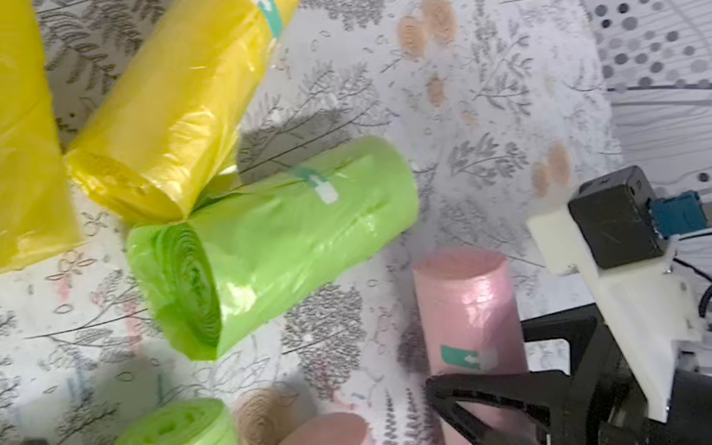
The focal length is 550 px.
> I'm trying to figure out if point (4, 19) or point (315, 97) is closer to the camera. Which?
point (4, 19)
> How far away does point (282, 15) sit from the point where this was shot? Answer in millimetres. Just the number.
237
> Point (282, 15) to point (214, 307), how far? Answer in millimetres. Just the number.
121
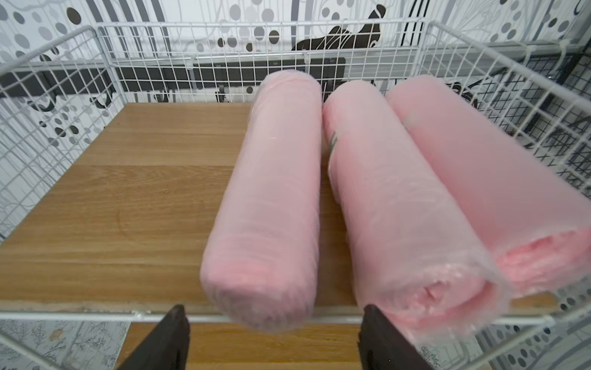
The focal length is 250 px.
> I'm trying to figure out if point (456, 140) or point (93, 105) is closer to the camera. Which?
point (456, 140)
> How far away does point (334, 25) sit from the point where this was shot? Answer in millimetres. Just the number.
321
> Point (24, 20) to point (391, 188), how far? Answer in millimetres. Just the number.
430
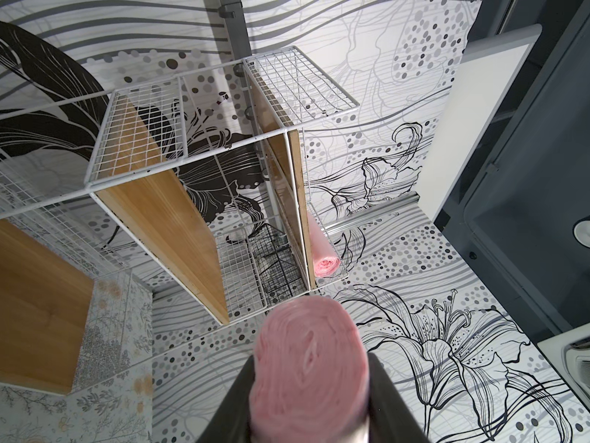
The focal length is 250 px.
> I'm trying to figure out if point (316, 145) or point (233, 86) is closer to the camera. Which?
point (233, 86)
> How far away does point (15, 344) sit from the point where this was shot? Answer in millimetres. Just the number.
344
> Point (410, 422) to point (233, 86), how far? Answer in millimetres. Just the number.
514
